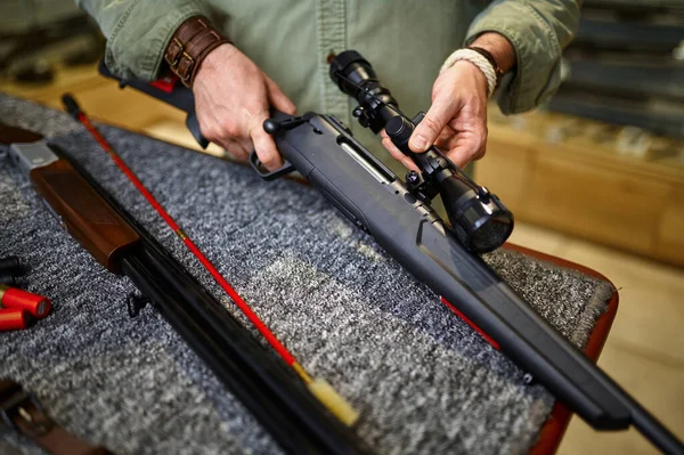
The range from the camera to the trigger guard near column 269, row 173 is 39 inches.
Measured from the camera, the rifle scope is 33 inches away.
